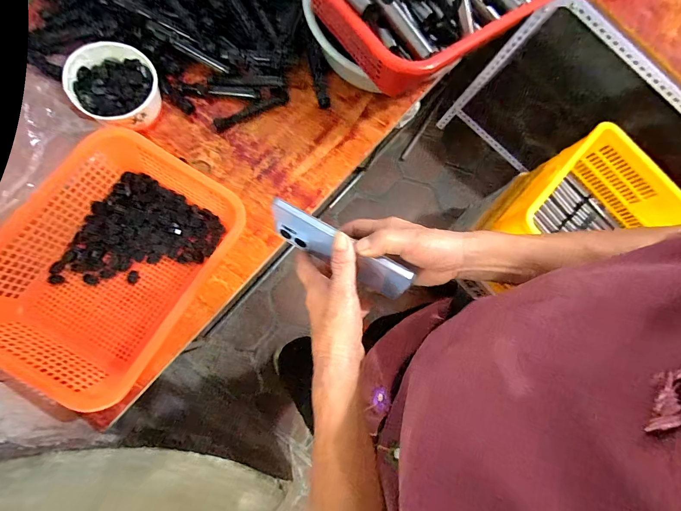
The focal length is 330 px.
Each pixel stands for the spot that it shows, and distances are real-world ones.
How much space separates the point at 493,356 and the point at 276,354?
3.382 feet

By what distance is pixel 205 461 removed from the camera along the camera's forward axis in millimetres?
662

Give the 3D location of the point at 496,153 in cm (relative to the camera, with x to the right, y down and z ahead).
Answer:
(64.6, -42.4, 138.9)

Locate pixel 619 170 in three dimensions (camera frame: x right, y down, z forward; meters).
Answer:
(0.756, -0.230, 0.906)

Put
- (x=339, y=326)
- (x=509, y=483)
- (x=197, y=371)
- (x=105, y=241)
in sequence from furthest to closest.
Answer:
(x=197, y=371) → (x=105, y=241) → (x=339, y=326) → (x=509, y=483)

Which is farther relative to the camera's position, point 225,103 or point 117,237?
point 225,103

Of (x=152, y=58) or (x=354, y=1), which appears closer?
(x=354, y=1)

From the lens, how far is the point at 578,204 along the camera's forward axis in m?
0.99

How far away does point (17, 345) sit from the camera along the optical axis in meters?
0.44

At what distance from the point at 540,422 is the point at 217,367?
3.572ft

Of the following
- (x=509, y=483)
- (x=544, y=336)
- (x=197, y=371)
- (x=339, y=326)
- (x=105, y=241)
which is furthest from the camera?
(x=197, y=371)

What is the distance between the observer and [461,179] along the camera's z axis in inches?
55.49

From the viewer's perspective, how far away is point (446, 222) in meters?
1.43

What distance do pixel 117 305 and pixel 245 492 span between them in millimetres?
555

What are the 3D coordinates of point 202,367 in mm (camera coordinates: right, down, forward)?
(-444, 359, 1076)

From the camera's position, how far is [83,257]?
508 mm

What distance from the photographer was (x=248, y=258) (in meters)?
0.57

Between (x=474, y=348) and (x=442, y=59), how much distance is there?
410 millimetres

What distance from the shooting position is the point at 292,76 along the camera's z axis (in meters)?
0.62

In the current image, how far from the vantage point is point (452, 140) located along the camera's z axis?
1.41m

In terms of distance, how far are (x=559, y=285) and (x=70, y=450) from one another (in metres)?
0.57

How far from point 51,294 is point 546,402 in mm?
627

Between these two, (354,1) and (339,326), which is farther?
(354,1)
